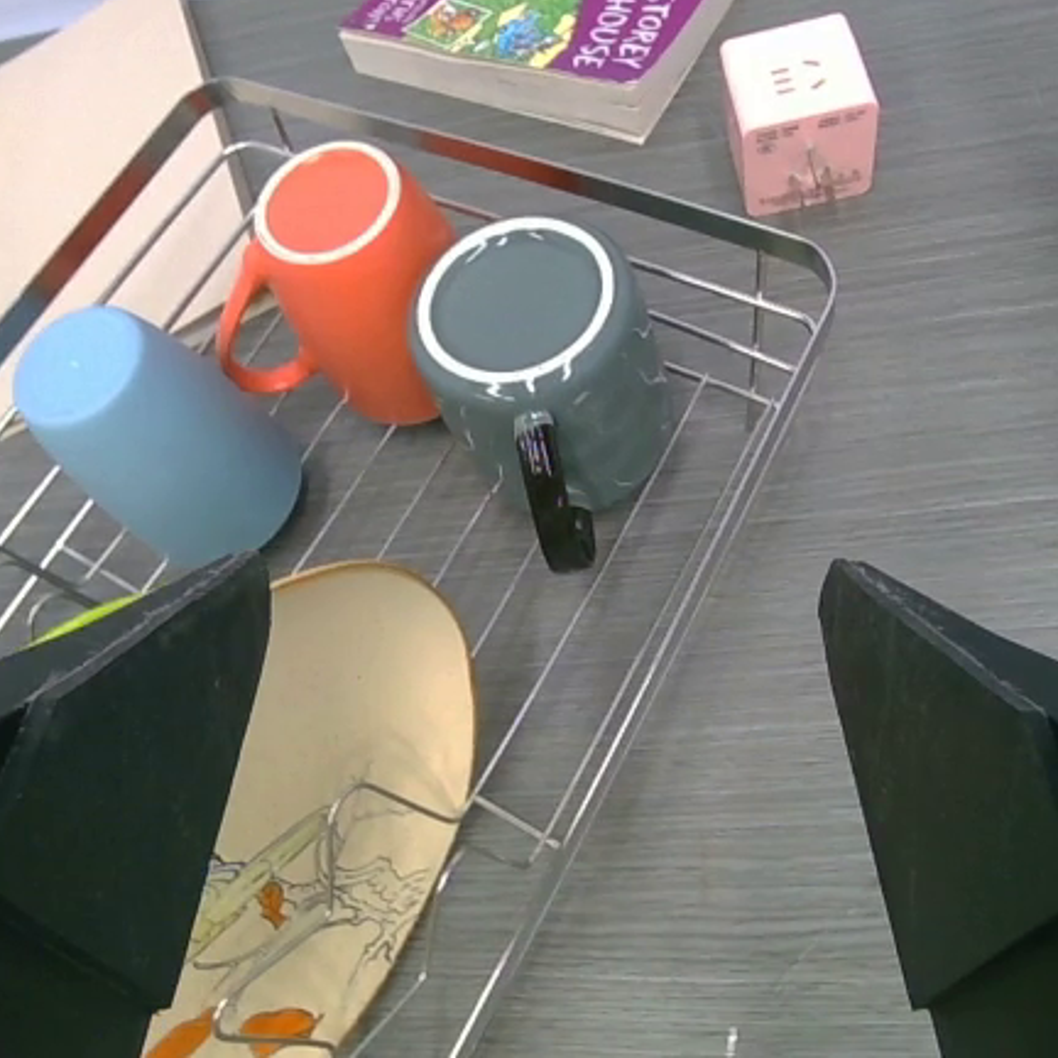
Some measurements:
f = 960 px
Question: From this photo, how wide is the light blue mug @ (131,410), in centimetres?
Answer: 6.5 cm.

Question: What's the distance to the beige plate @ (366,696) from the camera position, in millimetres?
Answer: 294 mm.

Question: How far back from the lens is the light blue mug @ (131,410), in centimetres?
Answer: 33.4 cm.

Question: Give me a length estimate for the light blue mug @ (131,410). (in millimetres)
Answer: 117 mm.

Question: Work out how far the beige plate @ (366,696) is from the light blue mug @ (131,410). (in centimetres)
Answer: 13.4 cm.

